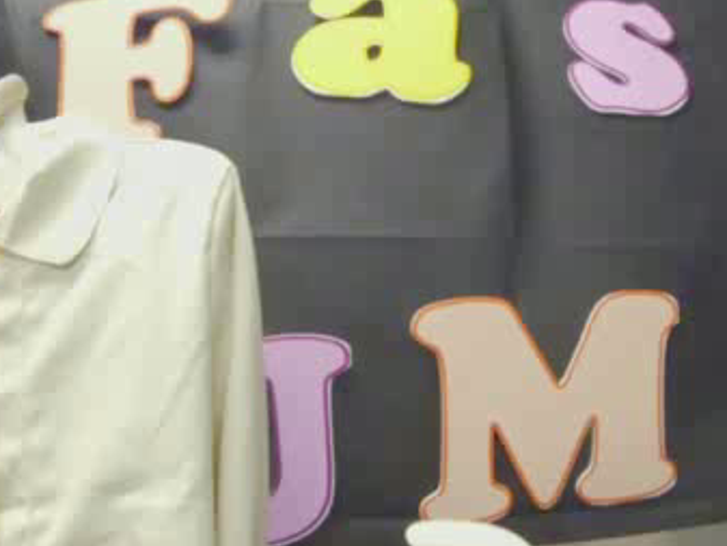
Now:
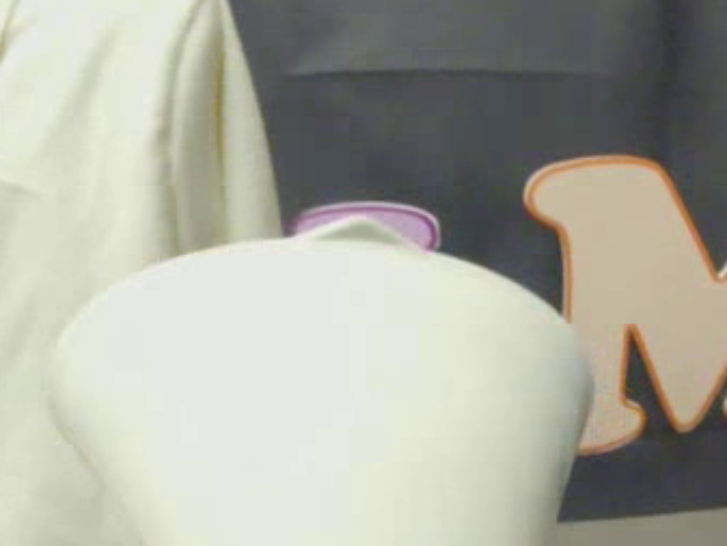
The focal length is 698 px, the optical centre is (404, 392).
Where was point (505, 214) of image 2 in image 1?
[398, 341]
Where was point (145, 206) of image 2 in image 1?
[197, 284]
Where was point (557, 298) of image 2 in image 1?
[437, 403]
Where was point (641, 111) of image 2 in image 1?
[498, 261]
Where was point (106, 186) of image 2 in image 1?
[179, 269]
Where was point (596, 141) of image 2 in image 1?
[464, 285]
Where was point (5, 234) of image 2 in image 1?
[118, 288]
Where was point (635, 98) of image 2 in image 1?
[493, 251]
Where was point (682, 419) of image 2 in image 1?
[543, 498]
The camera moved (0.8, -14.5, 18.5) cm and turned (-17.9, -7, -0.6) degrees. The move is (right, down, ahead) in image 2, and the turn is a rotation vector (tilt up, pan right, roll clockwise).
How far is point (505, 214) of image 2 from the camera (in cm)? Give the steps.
Same point in image 1: (398, 341)
Lens distortion: too large to triangulate
Estimated depth: about 55.8 cm
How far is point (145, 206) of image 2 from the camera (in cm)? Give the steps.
Same point in image 1: (197, 284)
Lens distortion: too large to triangulate
Estimated depth: about 21.8 cm
